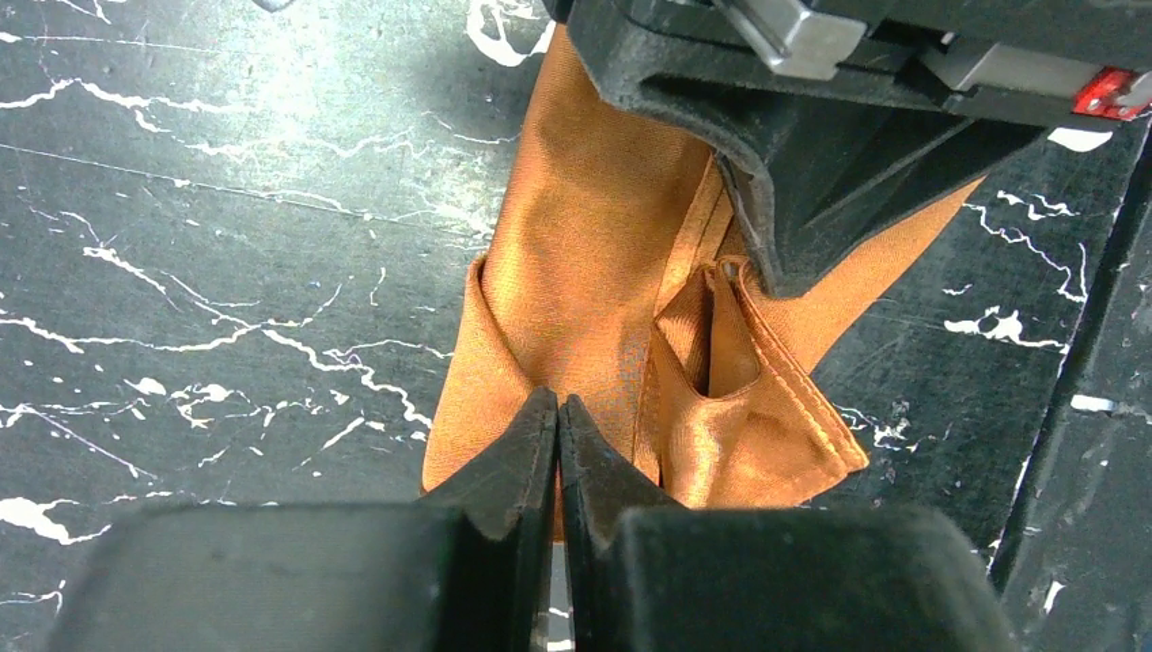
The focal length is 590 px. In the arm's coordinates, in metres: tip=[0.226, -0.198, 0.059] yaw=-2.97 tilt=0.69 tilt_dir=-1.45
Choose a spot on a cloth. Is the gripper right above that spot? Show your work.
Cloth: at (621, 313)
Spot straight below the gripper: (553, 371)
Offset right in the image ≈ 0.021 m
Offset up in the image ≈ 0.017 m
Image right, in the arm's axes = (cos(yaw), sin(yaw)) = (cos(-2.97), sin(-2.97)) = (-0.985, -0.171)
Image up, in the arm's axes = (-sin(yaw), cos(yaw)) = (0.171, -0.985)
Move = offset right × image right + offset up × image up = 0.021 × (-0.985, -0.171) + 0.017 × (0.171, -0.985) = (-0.018, -0.020) m
Target = tip + move = (0.226, -0.198) + (-0.018, -0.020) = (0.208, -0.218) m
Length of the move = √((-0.018)² + (-0.020)²) = 0.027 m
Lined up (within 0.02 m)? 0.027 ≥ 0.02, so no
